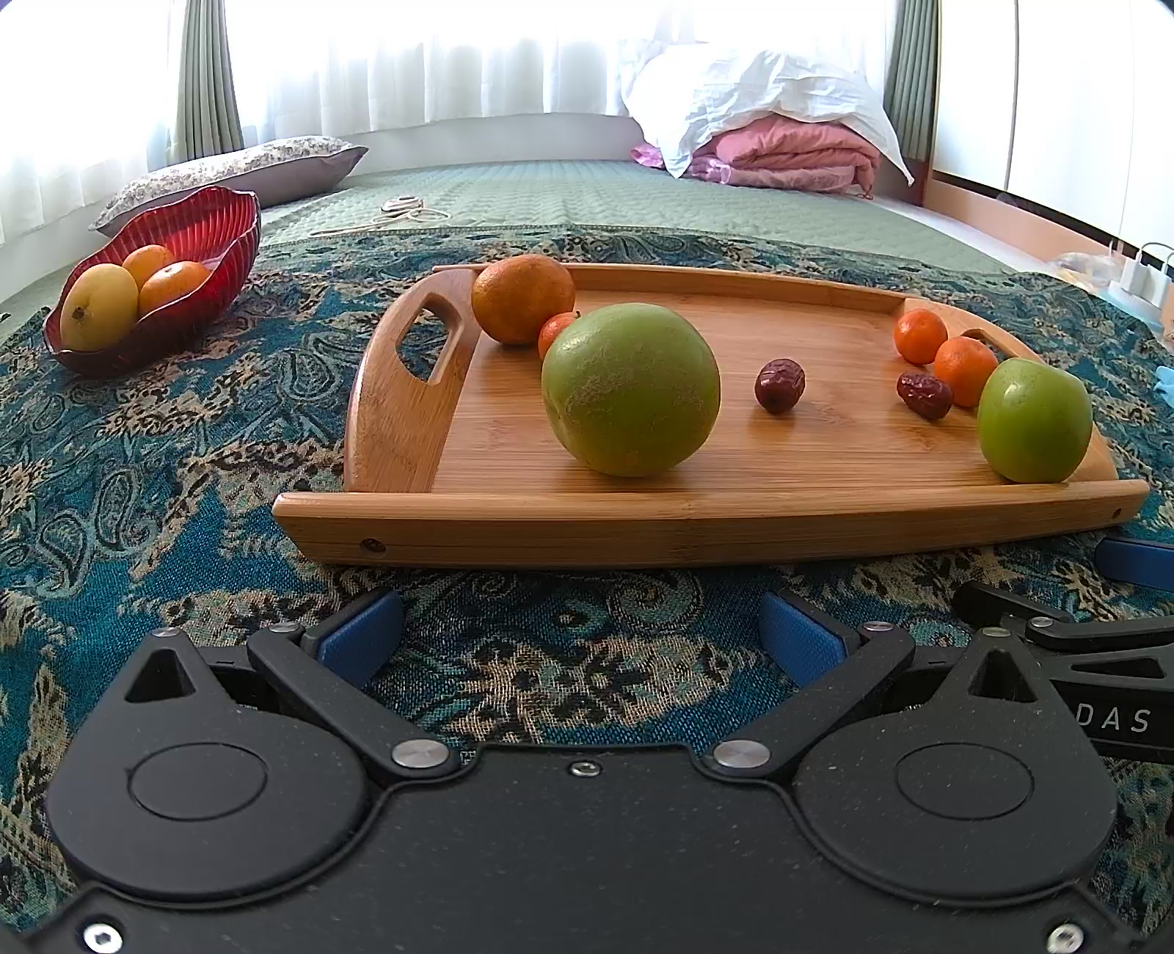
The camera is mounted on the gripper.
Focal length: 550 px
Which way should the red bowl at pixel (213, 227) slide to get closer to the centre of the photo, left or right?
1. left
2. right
2.

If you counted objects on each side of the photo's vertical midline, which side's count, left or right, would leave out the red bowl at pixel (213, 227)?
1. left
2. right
2.

